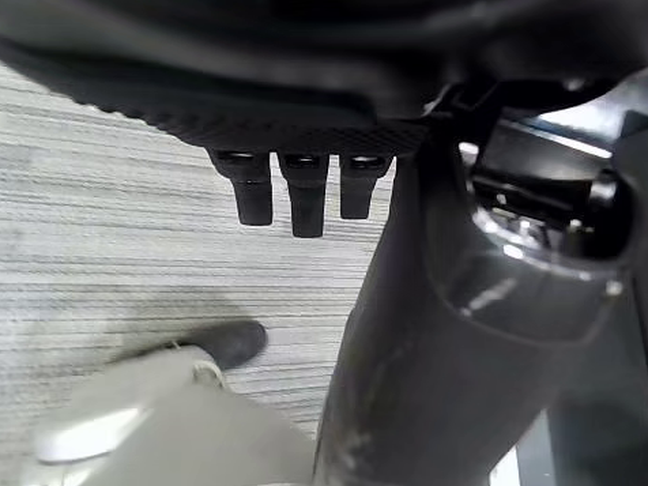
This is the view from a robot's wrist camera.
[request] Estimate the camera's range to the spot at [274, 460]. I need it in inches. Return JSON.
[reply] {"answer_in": 8.4}
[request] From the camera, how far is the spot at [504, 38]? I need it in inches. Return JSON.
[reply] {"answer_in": 1.8}
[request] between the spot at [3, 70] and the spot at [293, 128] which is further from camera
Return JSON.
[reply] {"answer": "spot at [3, 70]"}
